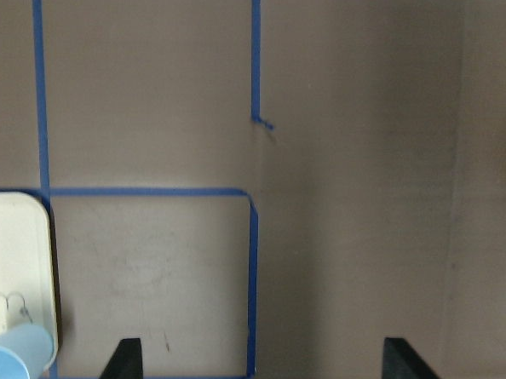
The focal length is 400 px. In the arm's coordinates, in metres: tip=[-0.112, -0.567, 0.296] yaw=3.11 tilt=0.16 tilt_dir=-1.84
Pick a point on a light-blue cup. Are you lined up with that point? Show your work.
Light-blue cup: pixel (1, 369)
Going straight down, the gripper lands at: (239, 263)
Gap right in the image ≈ -0.259 m
Gap up in the image ≈ -0.103 m
Image right, in the arm's axes = (cos(yaw), sin(yaw)) = (cos(3.11), sin(3.11)) = (-1.000, 0.032)
Image up, in the arm's axes = (-sin(yaw), cos(yaw)) = (-0.032, -1.000)
Move = gap right · image right + gap up · image up = -0.259 · (-1.000, 0.032) + (-0.103) · (-0.032, -1.000) = (0.262, 0.095) m
Target = tip + move = (-0.112, -0.567) + (0.262, 0.095) = (0.150, -0.472) m
Distance to move = √(0.262² + 0.095²) = 0.279 m
Lined up (within 0.02 m)? 0.279 ≥ 0.02, so no
